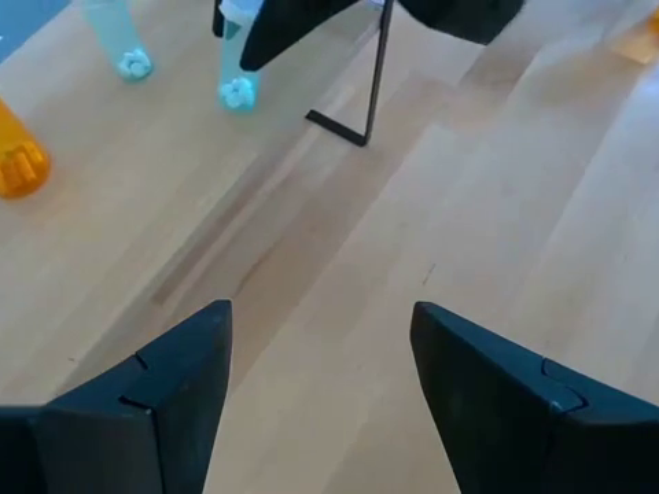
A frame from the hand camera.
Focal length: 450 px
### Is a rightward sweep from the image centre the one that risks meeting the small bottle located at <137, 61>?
no

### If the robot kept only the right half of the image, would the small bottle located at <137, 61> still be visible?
no

